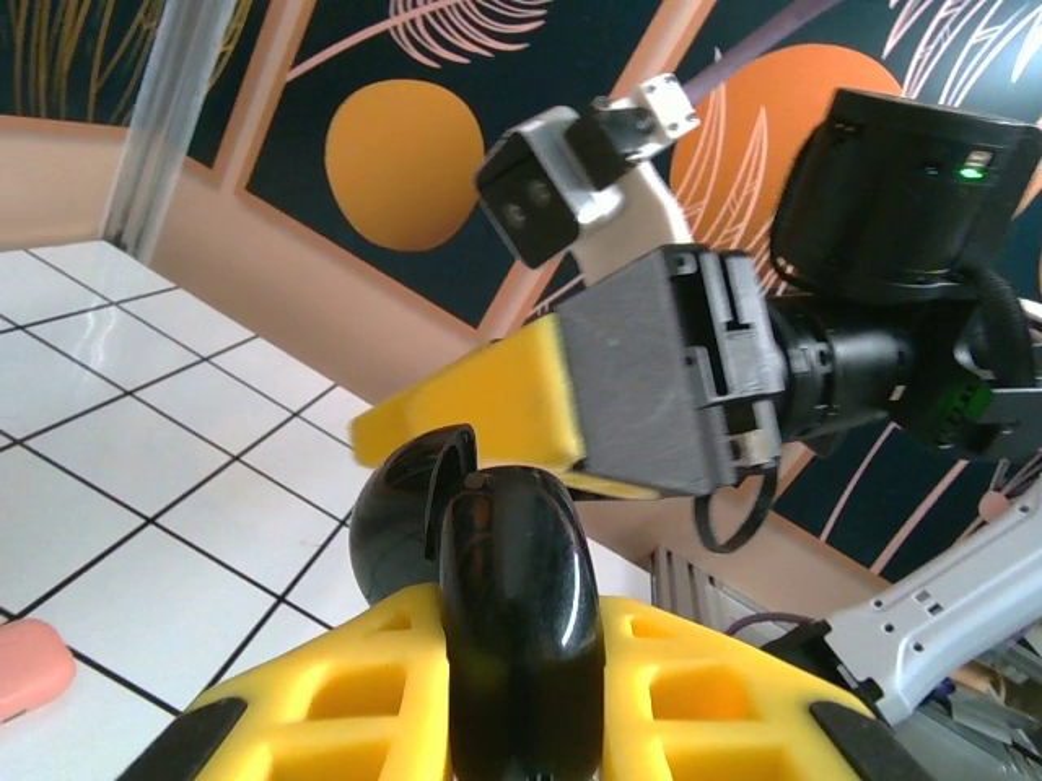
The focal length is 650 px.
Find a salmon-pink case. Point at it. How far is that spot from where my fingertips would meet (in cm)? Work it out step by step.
Where the fingertips would meet: pixel (527, 628), depth ~ 9.4 cm
Salmon-pink case: pixel (38, 666), depth ~ 30.0 cm
Ahead = object depth - fingertip depth = 30.0 - 9.4 = 20.6 cm
Right of the fingertips ~ -22.7 cm
Down from the fingertips ~ 9.4 cm
Straight-line distance = sqrt(ahead**2 + right**2 + down**2) = sqrt(20.6**2 + (-22.7)**2 + 9.4**2) = 32.1 cm
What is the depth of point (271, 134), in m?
0.701
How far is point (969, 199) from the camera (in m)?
0.203
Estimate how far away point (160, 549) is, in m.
0.408
